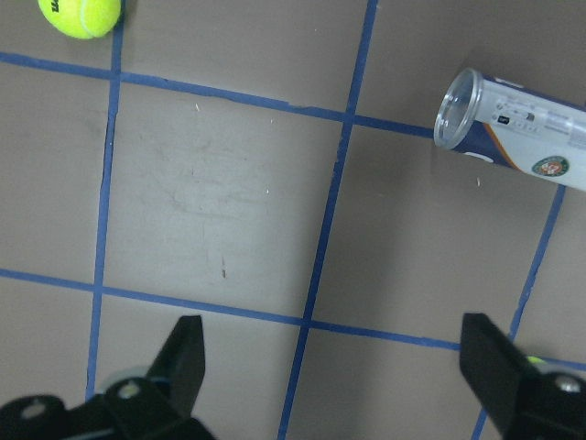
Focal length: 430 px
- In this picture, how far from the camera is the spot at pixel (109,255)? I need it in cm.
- 47.4 centimetres or so.
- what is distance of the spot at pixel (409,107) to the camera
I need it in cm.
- The depth is 43.7 centimetres.
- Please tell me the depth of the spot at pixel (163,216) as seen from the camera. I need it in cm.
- 46.3 centimetres or so.
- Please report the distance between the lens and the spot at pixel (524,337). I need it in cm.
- It's about 50.3 centimetres away.
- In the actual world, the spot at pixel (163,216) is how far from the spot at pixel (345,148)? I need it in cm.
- Approximately 20.8 centimetres.
